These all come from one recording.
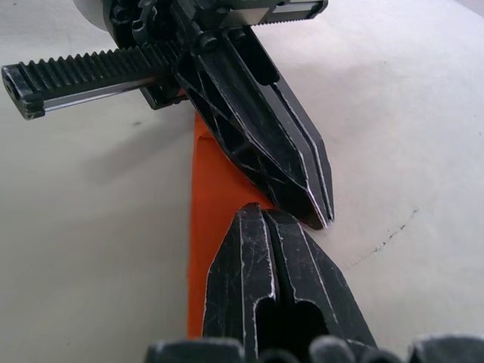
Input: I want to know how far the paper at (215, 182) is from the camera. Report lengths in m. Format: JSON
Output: {"answer_m": 0.107}
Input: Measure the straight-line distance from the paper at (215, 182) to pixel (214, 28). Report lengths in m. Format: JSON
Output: {"answer_m": 0.052}
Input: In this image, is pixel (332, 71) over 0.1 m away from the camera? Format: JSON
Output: {"answer": true}
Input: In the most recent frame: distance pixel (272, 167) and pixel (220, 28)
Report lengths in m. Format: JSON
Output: {"answer_m": 0.049}
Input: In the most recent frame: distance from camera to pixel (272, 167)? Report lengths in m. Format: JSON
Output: {"answer_m": 0.098}
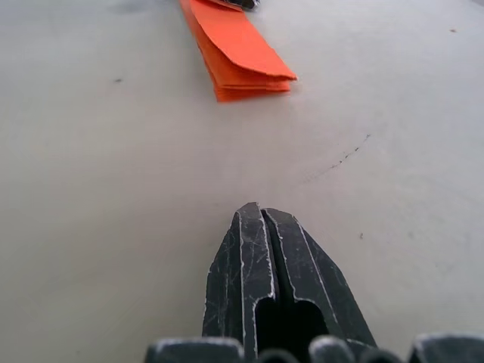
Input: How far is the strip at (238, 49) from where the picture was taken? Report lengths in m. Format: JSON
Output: {"answer_m": 0.153}
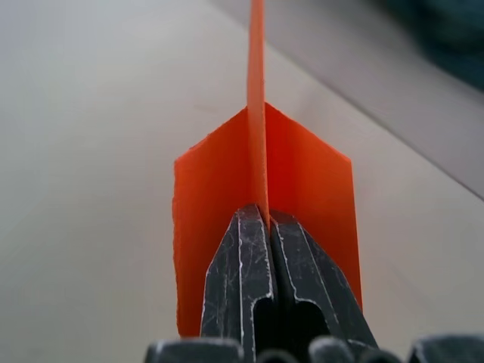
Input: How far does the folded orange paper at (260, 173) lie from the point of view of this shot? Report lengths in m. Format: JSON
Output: {"answer_m": 0.096}
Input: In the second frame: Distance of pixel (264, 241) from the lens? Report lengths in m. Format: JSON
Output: {"answer_m": 0.071}
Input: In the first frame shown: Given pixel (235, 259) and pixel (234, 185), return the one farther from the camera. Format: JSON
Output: {"answer": "pixel (234, 185)"}
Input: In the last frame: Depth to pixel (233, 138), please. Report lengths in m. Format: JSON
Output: {"answer_m": 0.117}
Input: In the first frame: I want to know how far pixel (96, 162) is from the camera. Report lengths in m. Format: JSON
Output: {"answer_m": 0.107}
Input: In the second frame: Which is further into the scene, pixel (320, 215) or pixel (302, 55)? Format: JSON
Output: {"answer": "pixel (302, 55)"}
